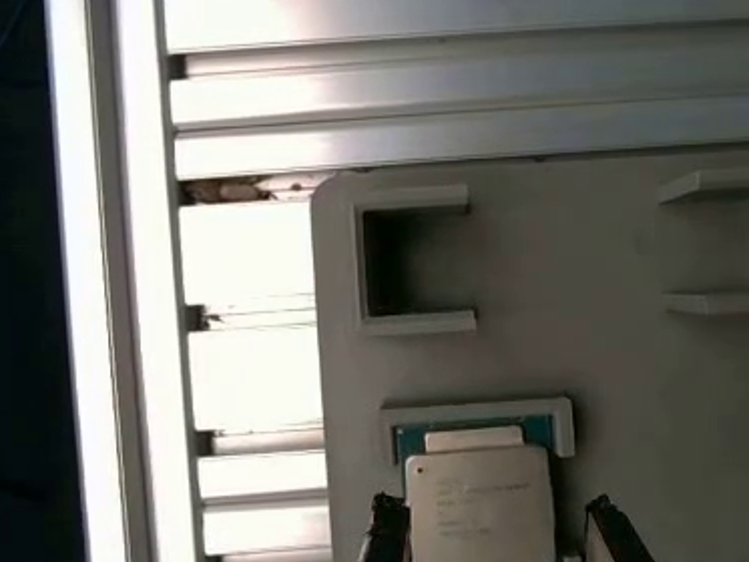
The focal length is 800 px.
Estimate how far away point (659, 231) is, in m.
0.247
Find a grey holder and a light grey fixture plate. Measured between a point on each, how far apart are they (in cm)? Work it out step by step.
Grey holder: pixel (745, 225), depth: about 24.6 cm
Light grey fixture plate: pixel (563, 245), depth: about 24.7 cm
Offset in the image plane: about 5.7 cm
Depth offset = 24.7 - 24.6 = 0.1 cm
Total distance = sqrt(offset in the image plane^2 + depth offset^2) = sqrt(5.7^2 + 0.1^2) = 5.7 cm
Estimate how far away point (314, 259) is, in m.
0.246
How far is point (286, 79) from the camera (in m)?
0.251
